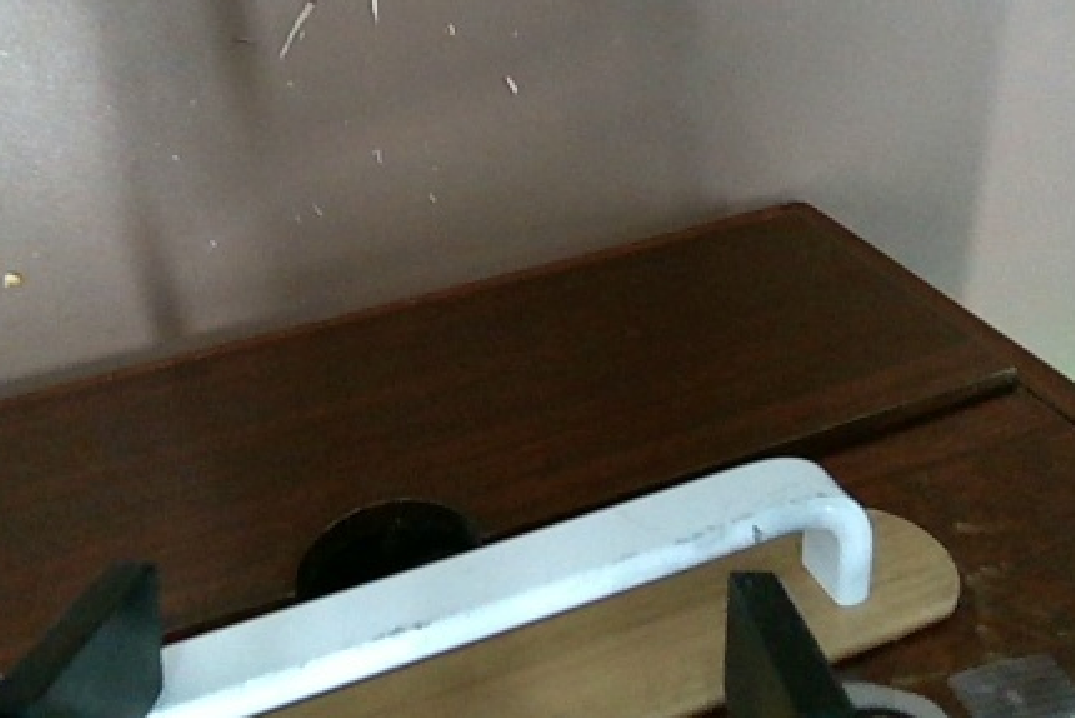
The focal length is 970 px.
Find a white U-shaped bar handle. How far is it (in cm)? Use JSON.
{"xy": [241, 671], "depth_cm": 14.1}
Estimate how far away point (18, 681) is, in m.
0.12
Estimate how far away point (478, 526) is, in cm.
21.0
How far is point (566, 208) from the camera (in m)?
0.31
